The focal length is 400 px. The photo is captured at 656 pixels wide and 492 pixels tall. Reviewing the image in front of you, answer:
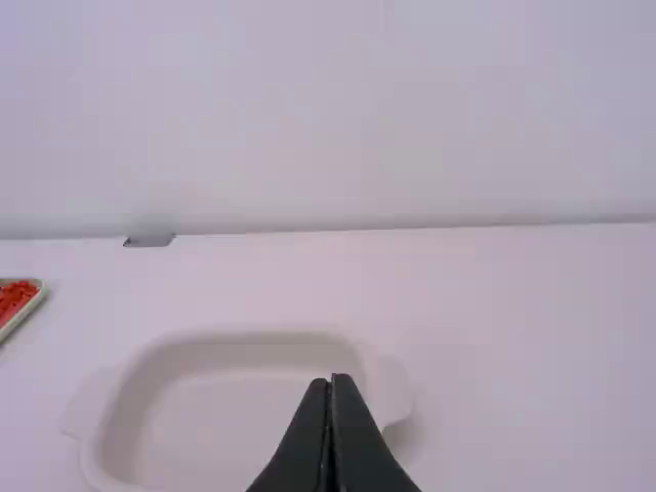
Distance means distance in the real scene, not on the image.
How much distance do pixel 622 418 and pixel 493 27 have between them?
43.3 centimetres

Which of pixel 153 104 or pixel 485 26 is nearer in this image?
pixel 485 26

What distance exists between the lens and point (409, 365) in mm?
355

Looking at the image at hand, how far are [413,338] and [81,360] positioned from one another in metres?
0.309

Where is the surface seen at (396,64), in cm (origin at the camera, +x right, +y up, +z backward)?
(8.3, 23.1, -49.5)

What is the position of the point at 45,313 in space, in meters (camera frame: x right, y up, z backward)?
(-0.303, -0.067, -0.425)

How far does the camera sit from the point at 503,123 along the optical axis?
0.533 metres

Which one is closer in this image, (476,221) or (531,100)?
(531,100)

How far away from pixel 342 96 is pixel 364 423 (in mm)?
498

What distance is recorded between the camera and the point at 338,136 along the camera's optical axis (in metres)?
0.536

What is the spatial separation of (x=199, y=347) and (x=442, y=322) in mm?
233

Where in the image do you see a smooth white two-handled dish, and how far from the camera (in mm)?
[101, 410], 271 mm

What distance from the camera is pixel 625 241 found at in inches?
21.02

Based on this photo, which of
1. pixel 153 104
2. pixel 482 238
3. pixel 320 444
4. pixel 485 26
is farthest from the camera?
pixel 482 238

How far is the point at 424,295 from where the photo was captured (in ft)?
1.452

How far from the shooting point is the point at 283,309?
428 millimetres

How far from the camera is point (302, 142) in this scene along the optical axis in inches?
21.22

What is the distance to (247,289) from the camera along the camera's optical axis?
459 millimetres
